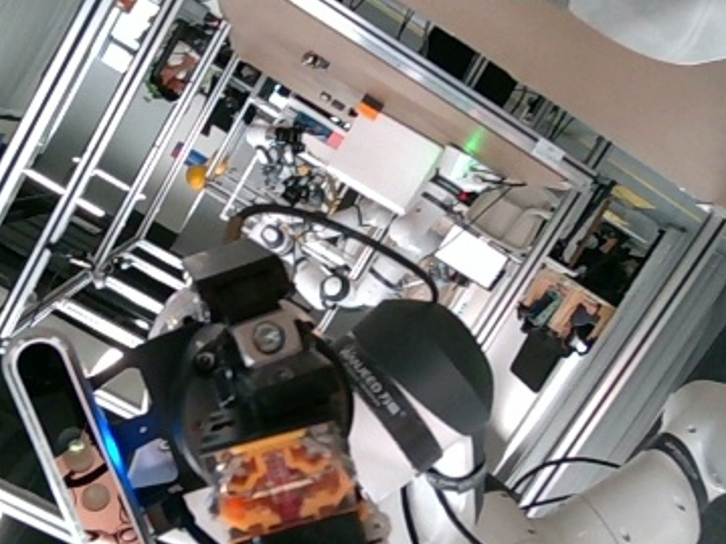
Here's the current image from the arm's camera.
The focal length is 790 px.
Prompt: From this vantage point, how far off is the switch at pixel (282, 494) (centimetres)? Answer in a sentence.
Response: Its depth is about 19 centimetres.

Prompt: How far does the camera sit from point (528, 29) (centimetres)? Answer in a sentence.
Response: Point (528, 29) sits about 114 centimetres away.

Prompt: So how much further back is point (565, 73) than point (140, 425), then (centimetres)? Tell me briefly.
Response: 90 centimetres.

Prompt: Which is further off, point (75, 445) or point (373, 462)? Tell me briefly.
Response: point (373, 462)

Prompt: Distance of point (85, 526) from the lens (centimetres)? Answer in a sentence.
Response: The camera is 33 centimetres from point (85, 526).

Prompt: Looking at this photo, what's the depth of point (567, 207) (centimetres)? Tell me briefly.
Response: Depth: 234 centimetres.

